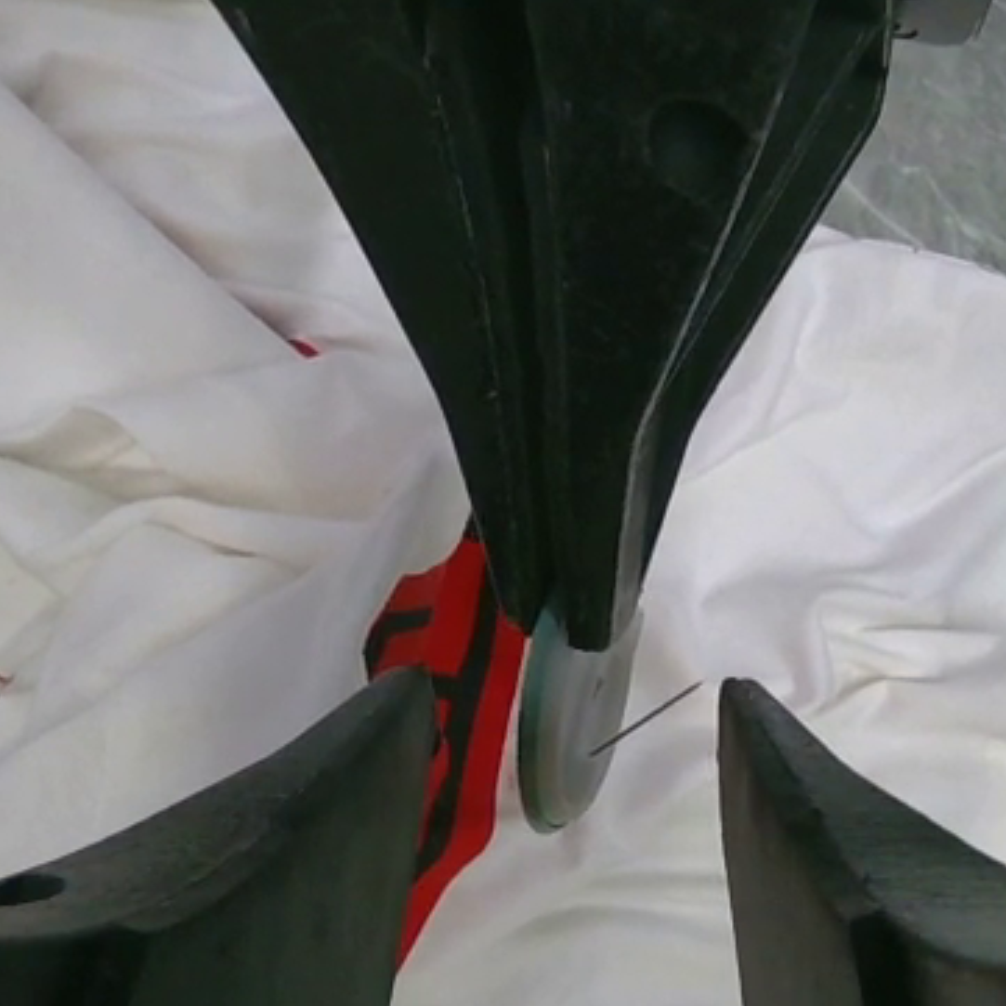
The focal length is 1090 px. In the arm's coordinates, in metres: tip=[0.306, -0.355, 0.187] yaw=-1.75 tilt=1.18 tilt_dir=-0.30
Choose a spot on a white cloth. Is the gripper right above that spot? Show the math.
White cloth: at (26, 455)
Going straight down, the gripper lands at: (571, 702)
Offset right in the picture: about -0.105 m
Offset up in the picture: about 0.073 m
Picture right, in the arm's axes = (cos(yaw), sin(yaw)) = (cos(-1.75), sin(-1.75)) = (-0.178, -0.984)
Picture up, in the arm's axes = (-sin(yaw), cos(yaw)) = (0.984, -0.178)
Move = offset right * picture right + offset up * picture up = -0.105 * (-0.178, -0.984) + 0.073 * (0.984, -0.178) = (0.091, 0.090) m
New position = tip + move = (0.306, -0.355) + (0.091, 0.090) = (0.397, -0.265) m
Distance to move = sqrt(0.091^2 + 0.090^2) = 0.128 m
Lined up (within 0.02 m)? 0.128 >= 0.02, so no
